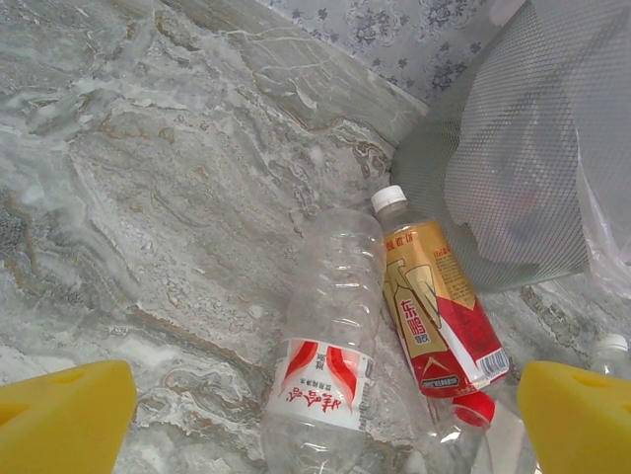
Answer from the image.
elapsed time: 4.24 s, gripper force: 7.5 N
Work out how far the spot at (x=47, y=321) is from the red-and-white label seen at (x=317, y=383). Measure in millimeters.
175 mm.

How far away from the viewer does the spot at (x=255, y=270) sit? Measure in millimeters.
316 mm.

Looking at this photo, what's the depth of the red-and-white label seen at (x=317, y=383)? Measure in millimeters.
237 mm.

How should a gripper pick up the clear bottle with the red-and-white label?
Grip it gently around the middle, since its thin walls could crumple.

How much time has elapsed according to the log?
The log gives an elapsed time of 4.24 s.

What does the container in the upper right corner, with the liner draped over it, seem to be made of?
It seems to be made of a fine mesh, possibly metal.

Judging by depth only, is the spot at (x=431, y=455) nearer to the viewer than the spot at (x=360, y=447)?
No.

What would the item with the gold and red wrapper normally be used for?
Holding a drink

